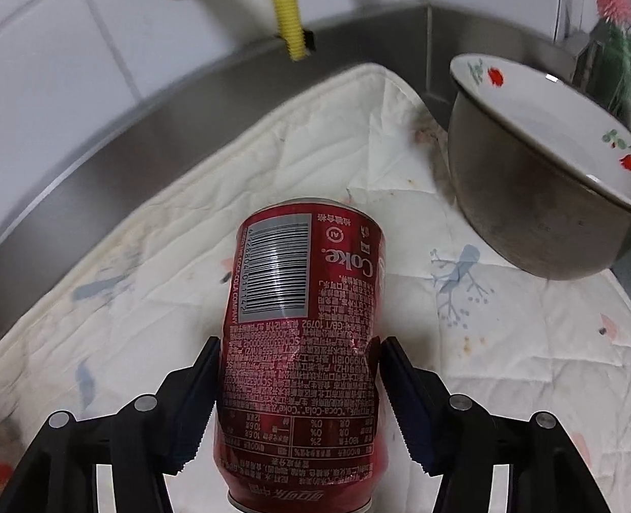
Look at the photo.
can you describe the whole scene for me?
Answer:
a black two-fingered gripper is positioned around a red drink can over a quilted, pale patterned mat. a metal pot topped with a flowery white dish or lid sits off to the right. behind them are a metal rim and a white tiled wall, with something yellow and ribbed hanging down at the top.
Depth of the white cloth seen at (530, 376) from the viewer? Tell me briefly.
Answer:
It's about 14.7 cm away.
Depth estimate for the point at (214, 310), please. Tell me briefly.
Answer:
Around 20.2 cm.
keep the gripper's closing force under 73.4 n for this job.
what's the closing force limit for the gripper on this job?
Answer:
the closing force has to stay under 73.4 n.
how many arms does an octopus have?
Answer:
an octopus has eight arms.
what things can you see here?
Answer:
there's a red coke can, a black gripper, a quilted white mat with a faded print, a metal pot with a floral white plate or lid on top, a yellow ribbed piece and part of a pink flower.
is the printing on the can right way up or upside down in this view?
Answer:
upside down
